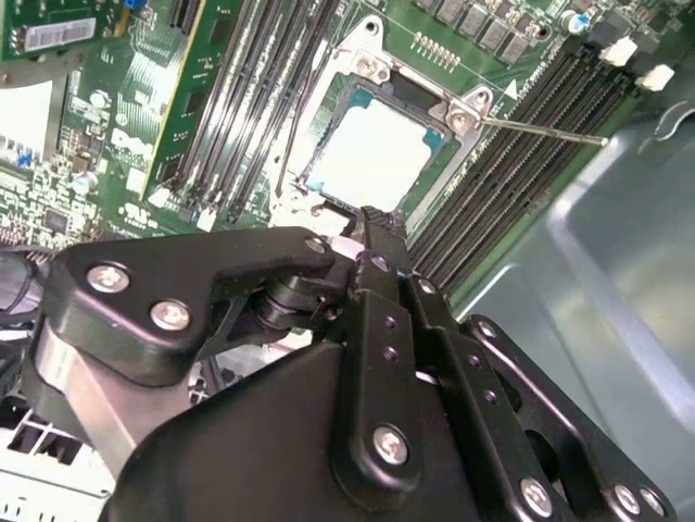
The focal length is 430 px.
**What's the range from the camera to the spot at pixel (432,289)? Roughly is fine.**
5 inches

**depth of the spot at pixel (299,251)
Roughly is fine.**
4 inches

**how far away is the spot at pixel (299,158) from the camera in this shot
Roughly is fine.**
8 inches

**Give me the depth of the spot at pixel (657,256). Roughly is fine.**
6 inches

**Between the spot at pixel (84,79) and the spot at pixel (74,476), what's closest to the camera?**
the spot at pixel (84,79)

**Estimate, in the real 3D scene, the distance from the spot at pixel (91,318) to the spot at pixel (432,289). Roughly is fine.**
4 inches

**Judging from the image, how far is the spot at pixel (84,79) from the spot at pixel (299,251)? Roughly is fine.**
6 inches

